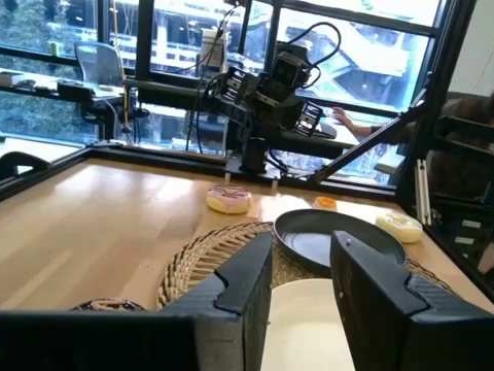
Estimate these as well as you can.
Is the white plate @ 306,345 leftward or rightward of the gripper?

Right, no doubt.

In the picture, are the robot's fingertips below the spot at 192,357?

No.

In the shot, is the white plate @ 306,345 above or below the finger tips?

In the shot, the white plate @ 306,345 is below the finger tips.

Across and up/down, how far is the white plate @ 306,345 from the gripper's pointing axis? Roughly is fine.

You'd move 2 cm right and 19 cm down.

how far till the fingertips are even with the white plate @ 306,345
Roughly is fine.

About 15 cm, forward only.

